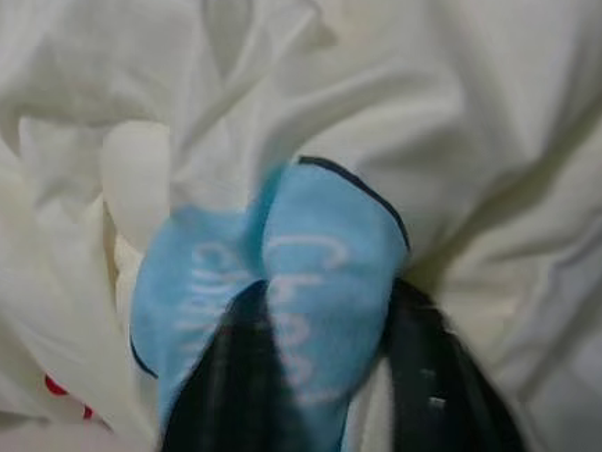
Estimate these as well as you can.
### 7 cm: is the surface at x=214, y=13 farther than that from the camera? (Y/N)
Y

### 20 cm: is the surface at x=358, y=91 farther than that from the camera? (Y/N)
N

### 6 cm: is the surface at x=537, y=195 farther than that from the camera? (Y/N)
Y

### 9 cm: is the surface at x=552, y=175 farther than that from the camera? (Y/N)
Y

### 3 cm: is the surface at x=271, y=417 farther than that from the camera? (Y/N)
Y

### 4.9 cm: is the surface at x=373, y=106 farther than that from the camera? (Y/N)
Y

